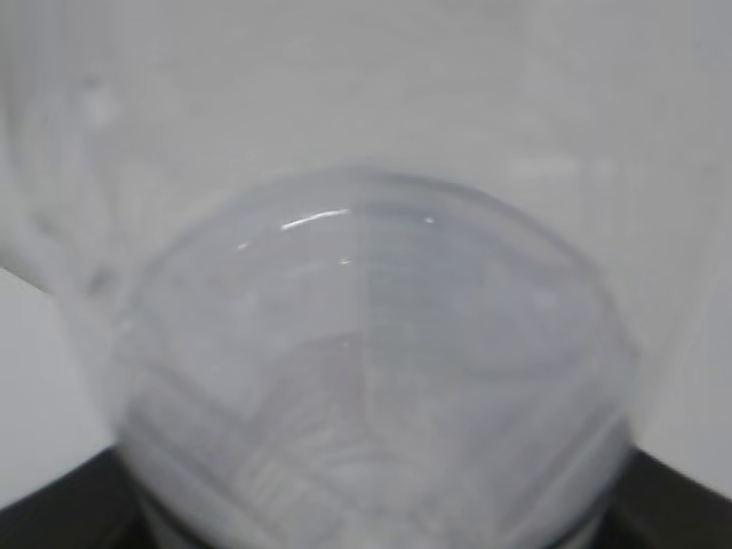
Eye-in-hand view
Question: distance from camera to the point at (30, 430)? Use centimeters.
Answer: 39.0 centimetres

